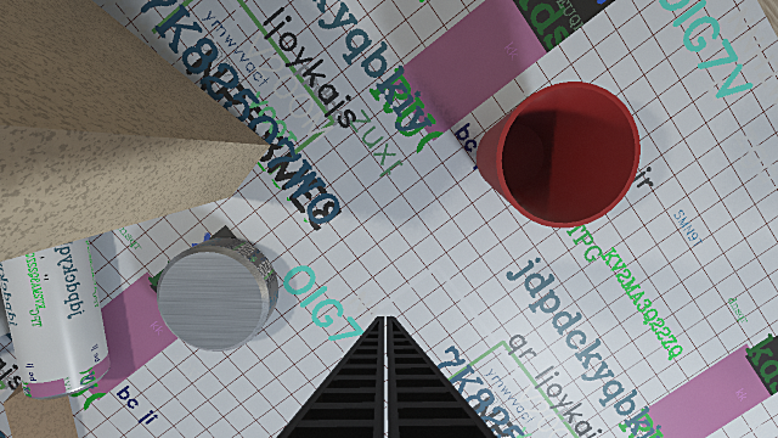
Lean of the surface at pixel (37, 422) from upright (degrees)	0
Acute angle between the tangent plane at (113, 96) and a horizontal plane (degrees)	90
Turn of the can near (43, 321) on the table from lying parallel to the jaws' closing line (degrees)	88
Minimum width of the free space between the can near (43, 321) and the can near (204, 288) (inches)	2.1
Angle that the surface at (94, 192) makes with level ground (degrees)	90
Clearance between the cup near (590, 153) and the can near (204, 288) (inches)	7.1
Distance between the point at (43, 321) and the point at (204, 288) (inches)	4.4
